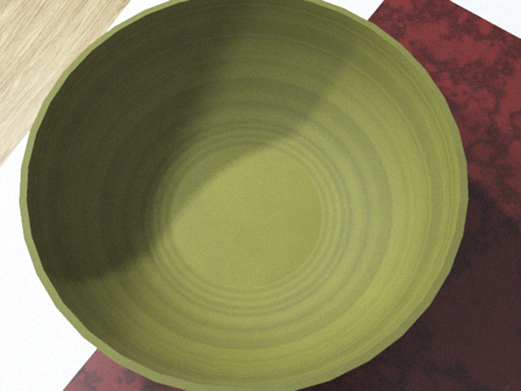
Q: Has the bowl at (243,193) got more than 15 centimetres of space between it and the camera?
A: Yes.
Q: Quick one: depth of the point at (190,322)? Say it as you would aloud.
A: Twenty-eight centimetres.
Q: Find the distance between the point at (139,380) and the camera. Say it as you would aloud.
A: Twenty-eight centimetres.
